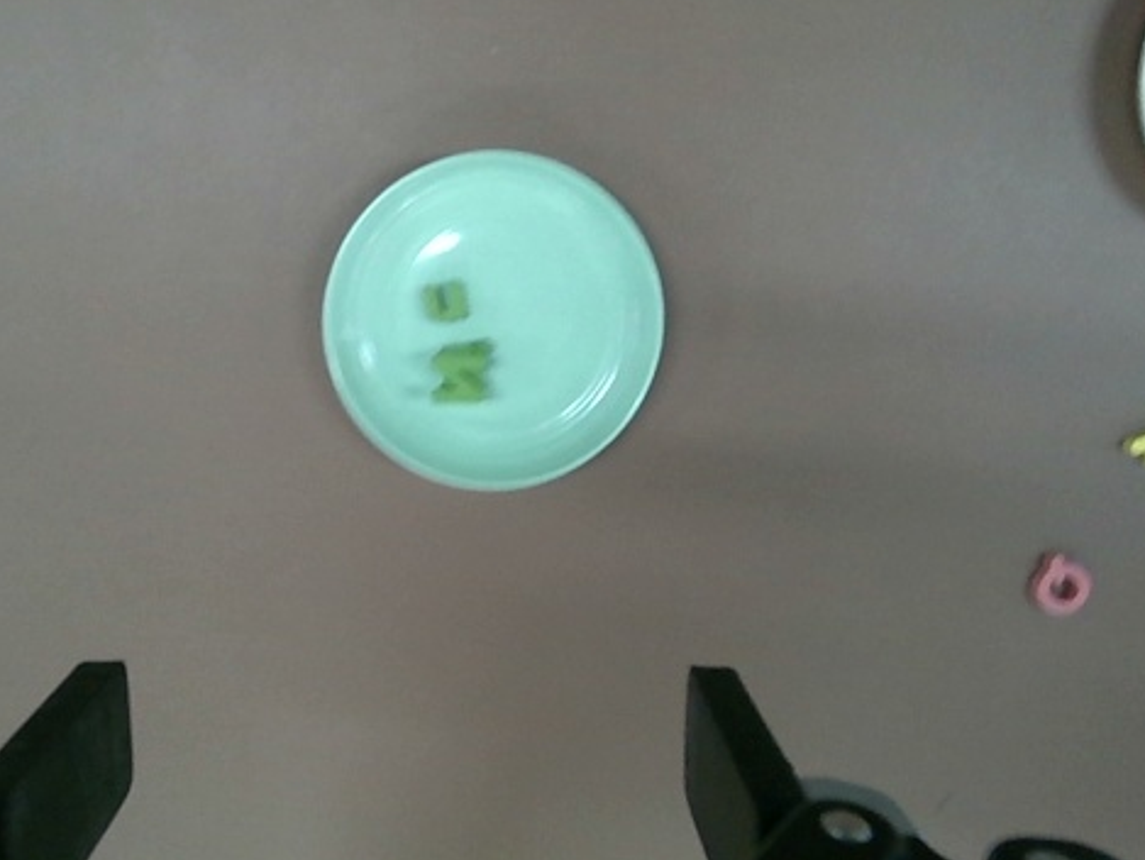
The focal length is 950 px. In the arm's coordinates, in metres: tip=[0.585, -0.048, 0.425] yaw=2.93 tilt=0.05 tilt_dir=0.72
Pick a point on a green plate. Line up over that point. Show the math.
Green plate: at (494, 304)
Where the gripper would land: (469, 377)
Offset right in the image ≈ 0.016 m
Offset up in the image ≈ 0.044 m
Image right, in the arm's axes = (cos(yaw), sin(yaw)) = (cos(2.93), sin(2.93)) = (-0.978, 0.210)
Image up, in the arm's axes = (-sin(yaw), cos(yaw)) = (-0.210, -0.978)
Move = offset right × image right + offset up × image up = 0.016 × (-0.978, 0.210) + 0.044 × (-0.210, -0.978) = (-0.025, -0.040) m
Target = tip + move = (0.585, -0.048) + (-0.025, -0.040) = (0.560, -0.088) m
Length of the move = √((-0.025)² + (-0.040)²) = 0.047 m
Already lined up (within 0.02 m)? 0.047 ≥ 0.02, so no
